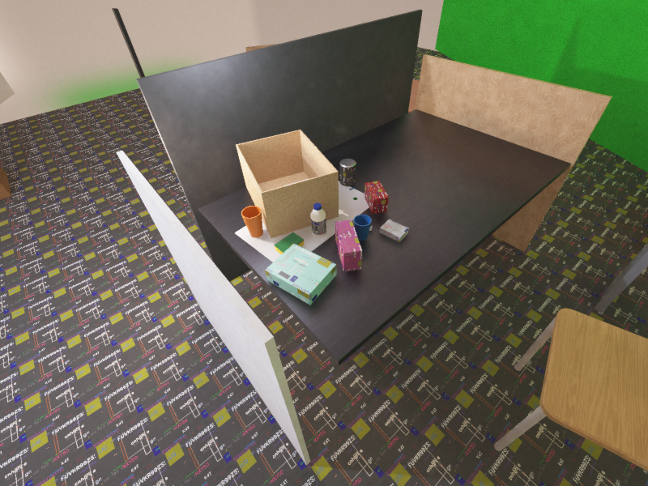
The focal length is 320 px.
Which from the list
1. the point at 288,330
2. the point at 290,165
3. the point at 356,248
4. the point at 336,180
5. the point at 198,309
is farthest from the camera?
the point at 198,309

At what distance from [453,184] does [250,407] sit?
4.469ft

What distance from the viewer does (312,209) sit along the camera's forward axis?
1.274m

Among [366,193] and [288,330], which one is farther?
[288,330]

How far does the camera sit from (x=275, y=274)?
3.518 feet

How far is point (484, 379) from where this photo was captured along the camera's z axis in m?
1.460

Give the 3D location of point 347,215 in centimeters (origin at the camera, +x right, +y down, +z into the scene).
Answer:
(10.1, -11.5, 135.9)

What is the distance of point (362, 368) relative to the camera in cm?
151.8

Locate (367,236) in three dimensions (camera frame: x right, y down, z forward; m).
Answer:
(0.169, -0.024, 1.254)

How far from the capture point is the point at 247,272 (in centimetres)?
197.8

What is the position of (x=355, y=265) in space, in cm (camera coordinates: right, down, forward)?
(11.0, 7.8, 113.0)

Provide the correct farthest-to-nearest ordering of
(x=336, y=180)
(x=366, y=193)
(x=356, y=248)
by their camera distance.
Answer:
(x=366, y=193) → (x=336, y=180) → (x=356, y=248)

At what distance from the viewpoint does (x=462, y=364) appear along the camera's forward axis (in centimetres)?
151.5

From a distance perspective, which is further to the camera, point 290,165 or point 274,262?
point 290,165

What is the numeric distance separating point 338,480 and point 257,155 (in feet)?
4.484

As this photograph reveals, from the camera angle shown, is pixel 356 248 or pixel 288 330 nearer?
pixel 356 248

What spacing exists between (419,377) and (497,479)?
1.439ft

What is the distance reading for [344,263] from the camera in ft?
3.658

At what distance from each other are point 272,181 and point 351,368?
0.975m

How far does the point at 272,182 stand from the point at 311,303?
29.13 inches

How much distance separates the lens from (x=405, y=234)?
1.251 m

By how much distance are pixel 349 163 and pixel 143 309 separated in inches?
55.02

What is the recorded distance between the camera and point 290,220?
126.5 centimetres
